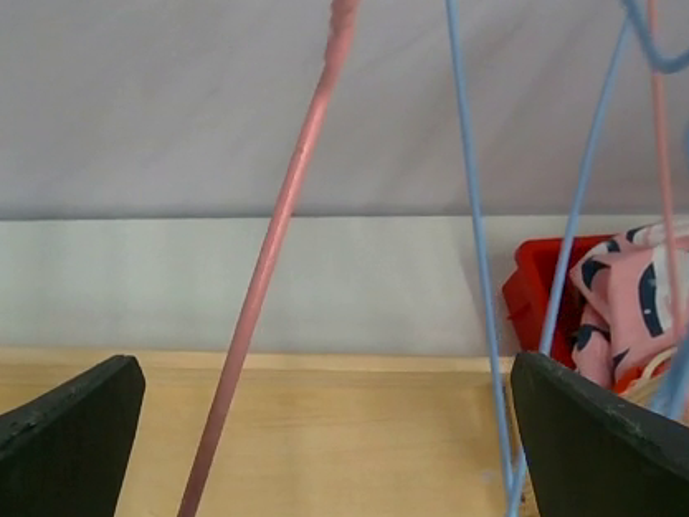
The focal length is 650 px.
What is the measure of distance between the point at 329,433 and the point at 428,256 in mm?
244

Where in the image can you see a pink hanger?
[263, 271]

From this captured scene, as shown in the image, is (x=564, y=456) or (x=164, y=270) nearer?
(x=564, y=456)

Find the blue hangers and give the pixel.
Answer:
[476, 222]

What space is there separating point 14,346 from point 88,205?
153 mm

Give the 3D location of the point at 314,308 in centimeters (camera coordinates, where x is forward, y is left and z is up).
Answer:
(66.1, 3.3, -5.2)

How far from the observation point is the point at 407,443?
1.988 feet

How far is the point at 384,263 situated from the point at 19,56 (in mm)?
404

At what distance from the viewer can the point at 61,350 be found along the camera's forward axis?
520 mm

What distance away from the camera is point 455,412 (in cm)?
63.7

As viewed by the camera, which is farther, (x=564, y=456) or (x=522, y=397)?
(x=522, y=397)

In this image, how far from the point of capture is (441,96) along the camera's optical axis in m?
0.59

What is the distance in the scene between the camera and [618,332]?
1.881 ft

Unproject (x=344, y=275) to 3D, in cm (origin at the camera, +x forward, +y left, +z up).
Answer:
(69.1, 0.2, -1.8)

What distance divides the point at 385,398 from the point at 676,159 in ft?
1.46

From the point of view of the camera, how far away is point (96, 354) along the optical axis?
0.53 m

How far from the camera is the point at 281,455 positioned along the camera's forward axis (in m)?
0.57

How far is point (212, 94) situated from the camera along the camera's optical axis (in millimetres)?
531

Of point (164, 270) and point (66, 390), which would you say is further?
point (164, 270)
